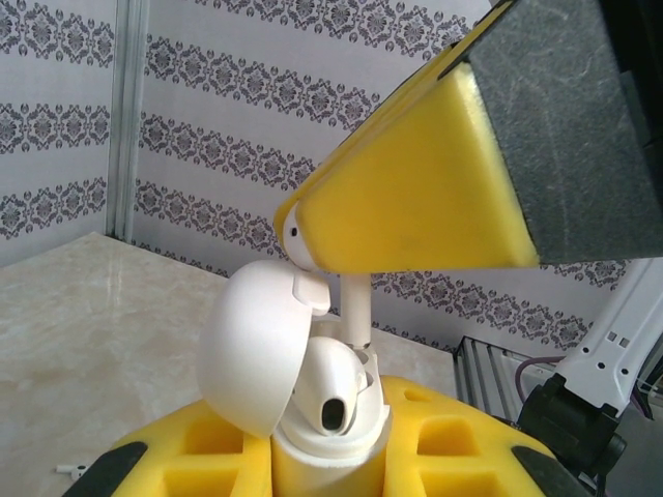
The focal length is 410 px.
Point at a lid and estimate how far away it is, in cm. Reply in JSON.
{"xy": [254, 335], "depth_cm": 7.0}
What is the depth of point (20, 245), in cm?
64.5
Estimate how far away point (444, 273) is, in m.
0.735
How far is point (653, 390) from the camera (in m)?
0.688
